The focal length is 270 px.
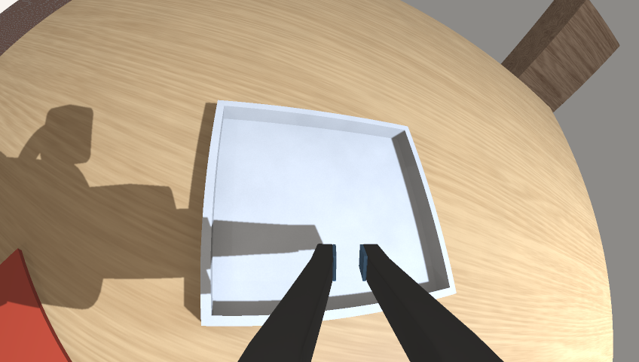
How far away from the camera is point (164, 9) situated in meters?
0.251

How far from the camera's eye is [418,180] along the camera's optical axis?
0.688 feet

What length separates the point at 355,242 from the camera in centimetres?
17.6

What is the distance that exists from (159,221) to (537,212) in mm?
426

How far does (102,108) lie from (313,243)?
202mm

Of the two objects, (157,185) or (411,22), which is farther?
(411,22)

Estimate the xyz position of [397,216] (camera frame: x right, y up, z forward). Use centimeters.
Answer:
(6.0, -2.7, 19.7)

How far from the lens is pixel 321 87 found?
250 mm

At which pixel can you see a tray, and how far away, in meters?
[307, 203], 0.179 meters

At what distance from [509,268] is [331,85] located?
0.263m

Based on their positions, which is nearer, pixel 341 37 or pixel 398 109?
pixel 398 109

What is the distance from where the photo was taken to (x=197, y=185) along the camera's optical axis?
16.3 centimetres

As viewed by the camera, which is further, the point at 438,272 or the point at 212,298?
the point at 438,272

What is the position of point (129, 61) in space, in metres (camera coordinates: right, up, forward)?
(-0.185, 0.116, 0.195)

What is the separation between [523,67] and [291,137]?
1.893 metres

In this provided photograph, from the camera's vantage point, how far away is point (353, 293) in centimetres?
15.7

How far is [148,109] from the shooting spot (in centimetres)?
17.8

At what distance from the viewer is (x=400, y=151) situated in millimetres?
235
